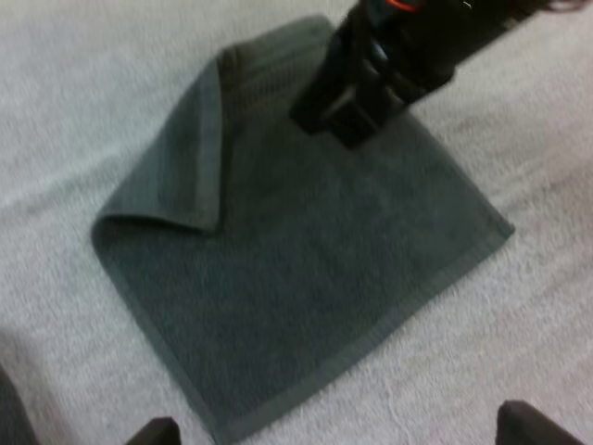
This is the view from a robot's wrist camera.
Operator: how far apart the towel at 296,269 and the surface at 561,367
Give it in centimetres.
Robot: Approx. 17.4 centimetres.
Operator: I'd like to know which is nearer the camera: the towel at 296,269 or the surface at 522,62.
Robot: The towel at 296,269.
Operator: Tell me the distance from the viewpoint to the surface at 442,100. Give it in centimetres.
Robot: Approx. 43.0 centimetres.
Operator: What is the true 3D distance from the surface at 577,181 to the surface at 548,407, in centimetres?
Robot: Approx. 17.1 centimetres.
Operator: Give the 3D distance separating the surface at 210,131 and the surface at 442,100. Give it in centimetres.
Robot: Approx. 17.7 centimetres.
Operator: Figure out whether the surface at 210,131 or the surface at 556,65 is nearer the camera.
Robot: The surface at 210,131.
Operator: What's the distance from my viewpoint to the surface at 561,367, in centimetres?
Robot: Approx. 35.1 centimetres.
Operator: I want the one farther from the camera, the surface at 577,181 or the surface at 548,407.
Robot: The surface at 577,181.
